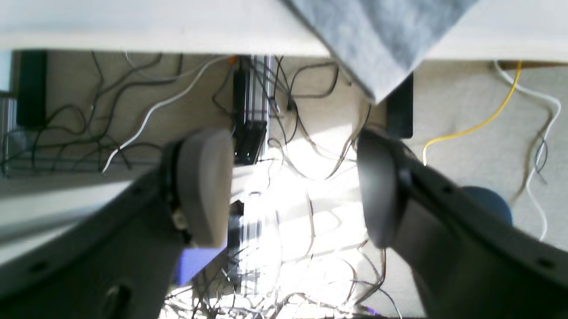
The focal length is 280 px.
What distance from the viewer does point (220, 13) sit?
0.143m

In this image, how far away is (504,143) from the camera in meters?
0.872

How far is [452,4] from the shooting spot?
135 millimetres

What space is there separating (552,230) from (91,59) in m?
1.567

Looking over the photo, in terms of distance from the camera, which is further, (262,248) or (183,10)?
(262,248)

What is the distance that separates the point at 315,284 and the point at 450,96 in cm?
73.2

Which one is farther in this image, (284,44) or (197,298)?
(197,298)

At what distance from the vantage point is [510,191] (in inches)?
34.37

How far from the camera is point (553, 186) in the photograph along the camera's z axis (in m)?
0.869

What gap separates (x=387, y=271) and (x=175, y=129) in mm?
814

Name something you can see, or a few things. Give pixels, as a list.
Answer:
- yellow cable (472, 130)

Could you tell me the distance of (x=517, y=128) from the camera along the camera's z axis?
871mm

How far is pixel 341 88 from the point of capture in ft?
2.903

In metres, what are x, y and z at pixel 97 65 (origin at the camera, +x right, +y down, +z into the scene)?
(-0.589, -0.297, 0.909)

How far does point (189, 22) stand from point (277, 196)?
77.9 cm

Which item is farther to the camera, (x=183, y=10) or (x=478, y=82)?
(x=478, y=82)

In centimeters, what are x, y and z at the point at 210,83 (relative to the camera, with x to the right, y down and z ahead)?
(-23.0, -23.9, 90.1)

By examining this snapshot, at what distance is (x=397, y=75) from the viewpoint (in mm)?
134
